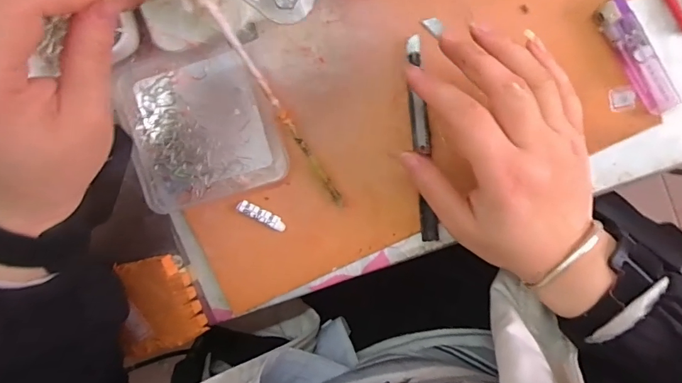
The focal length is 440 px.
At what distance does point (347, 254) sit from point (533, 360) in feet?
0.442

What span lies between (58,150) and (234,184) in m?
0.127

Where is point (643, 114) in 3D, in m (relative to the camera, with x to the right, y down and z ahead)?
(0.195, -0.050, 0.281)

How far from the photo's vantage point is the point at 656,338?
0.247 metres

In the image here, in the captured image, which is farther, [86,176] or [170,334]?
[170,334]

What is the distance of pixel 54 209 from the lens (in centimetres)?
22.5

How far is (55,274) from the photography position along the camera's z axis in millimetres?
246

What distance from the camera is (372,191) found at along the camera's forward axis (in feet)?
1.003

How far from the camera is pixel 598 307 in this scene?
26.0 centimetres

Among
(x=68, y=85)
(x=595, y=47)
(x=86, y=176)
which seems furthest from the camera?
(x=595, y=47)

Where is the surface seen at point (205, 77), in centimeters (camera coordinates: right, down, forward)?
(-9.6, -8.1, 31.1)

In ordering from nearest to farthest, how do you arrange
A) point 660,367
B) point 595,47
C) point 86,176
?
point 86,176
point 660,367
point 595,47

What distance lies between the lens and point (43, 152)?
19.7cm

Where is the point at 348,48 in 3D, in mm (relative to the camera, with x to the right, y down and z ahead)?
(5, -98, 301)

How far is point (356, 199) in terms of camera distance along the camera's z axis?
30.8cm

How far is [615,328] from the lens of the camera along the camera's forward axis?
25.6 cm

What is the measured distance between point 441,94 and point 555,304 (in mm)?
152

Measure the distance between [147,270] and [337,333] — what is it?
168mm

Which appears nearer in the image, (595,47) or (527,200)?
(527,200)

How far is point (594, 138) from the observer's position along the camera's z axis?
0.287 meters

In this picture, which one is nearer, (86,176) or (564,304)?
(86,176)

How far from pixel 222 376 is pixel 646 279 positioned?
0.273m

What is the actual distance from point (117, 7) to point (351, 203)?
7.13 inches
